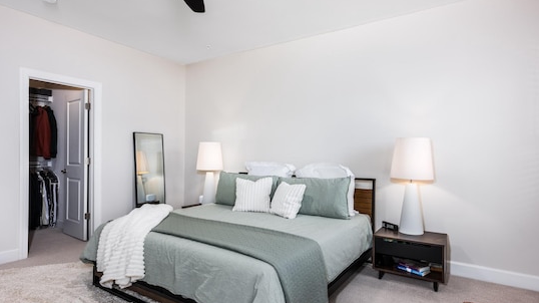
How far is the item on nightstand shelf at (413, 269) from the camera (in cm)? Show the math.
Edges: (396, 265), (430, 271)
True size ≈ 32.2 cm
Apparent size = √((430 - 396)² + (271 - 265)²) = 35 px
Focal length ≈ 310 px
Distance from the camera = focal length · true size / apparent size = 310 · 32.2 / 35 = 285.2 cm
